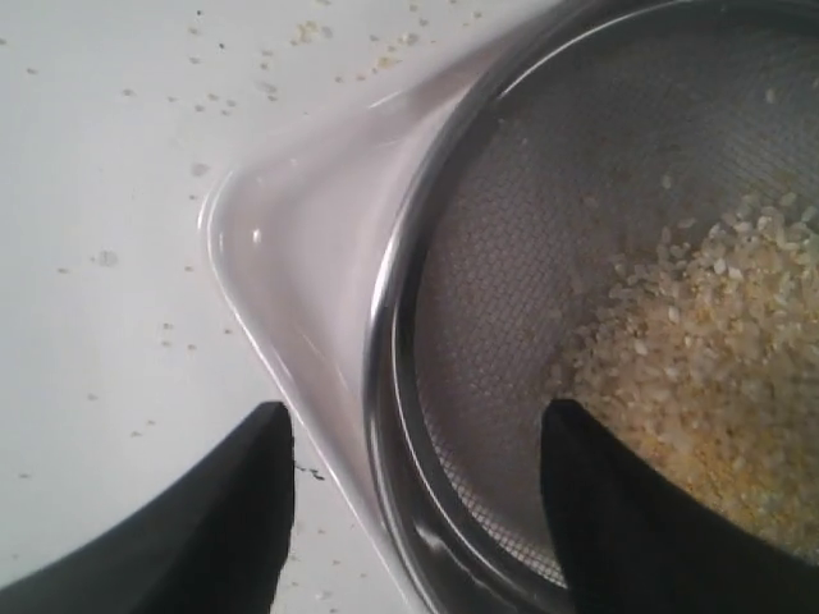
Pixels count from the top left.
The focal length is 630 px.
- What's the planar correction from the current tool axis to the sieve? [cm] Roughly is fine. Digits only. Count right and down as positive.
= 6, -6
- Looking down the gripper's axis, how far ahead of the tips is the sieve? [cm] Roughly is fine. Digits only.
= 9
